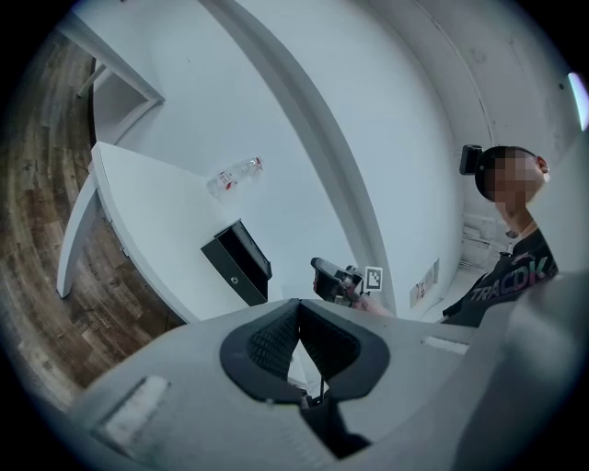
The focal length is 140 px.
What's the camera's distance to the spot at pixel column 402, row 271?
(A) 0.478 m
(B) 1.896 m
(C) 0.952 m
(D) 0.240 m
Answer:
C
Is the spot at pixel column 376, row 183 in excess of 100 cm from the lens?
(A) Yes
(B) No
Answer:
B
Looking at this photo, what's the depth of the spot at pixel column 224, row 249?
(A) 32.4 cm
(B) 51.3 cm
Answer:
A
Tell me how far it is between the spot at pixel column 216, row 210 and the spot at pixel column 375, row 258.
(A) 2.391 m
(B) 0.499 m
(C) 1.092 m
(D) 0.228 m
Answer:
C
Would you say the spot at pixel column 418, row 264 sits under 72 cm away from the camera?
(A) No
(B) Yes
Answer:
A
